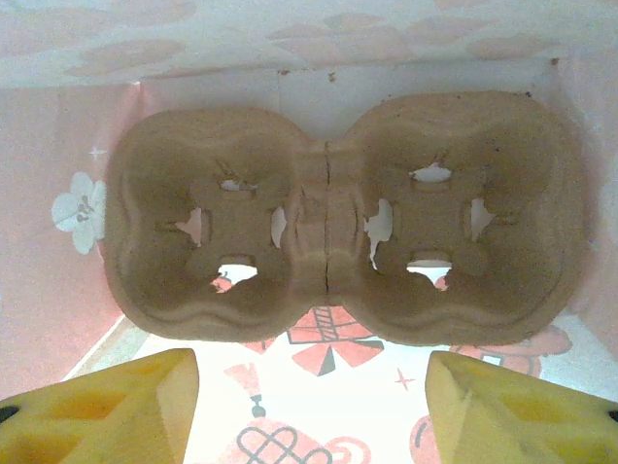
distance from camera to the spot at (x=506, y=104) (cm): 15.9
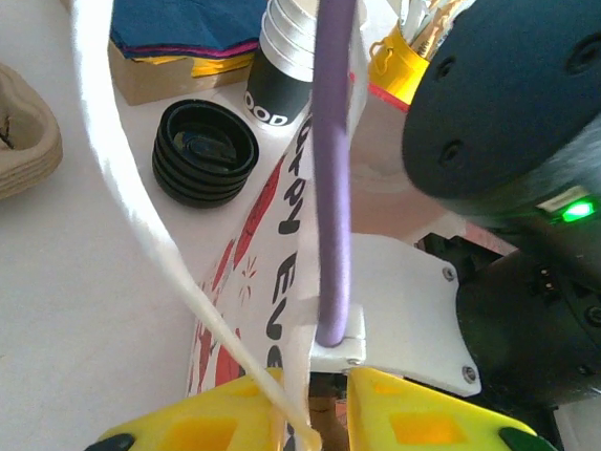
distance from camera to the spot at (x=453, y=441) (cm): 6.6
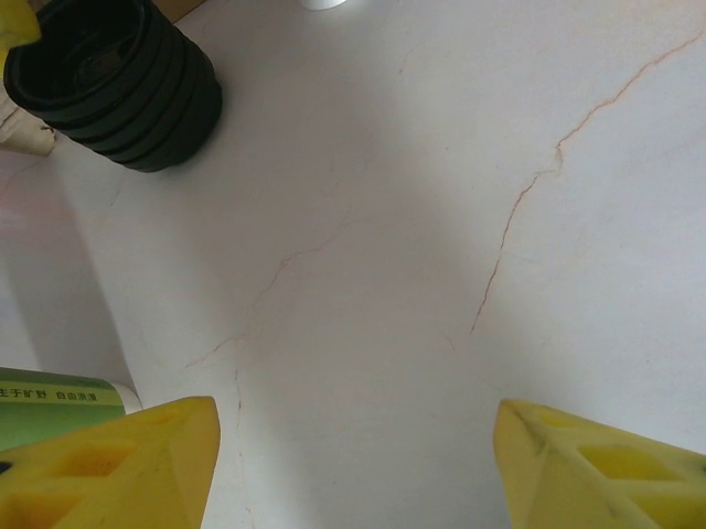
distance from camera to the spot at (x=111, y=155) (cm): 25.4
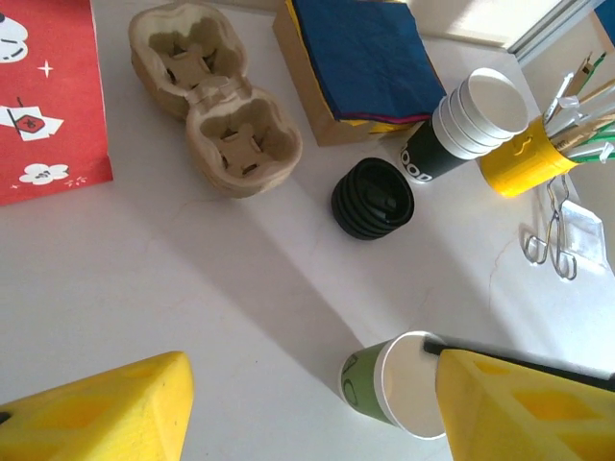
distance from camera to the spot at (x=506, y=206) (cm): 61.1
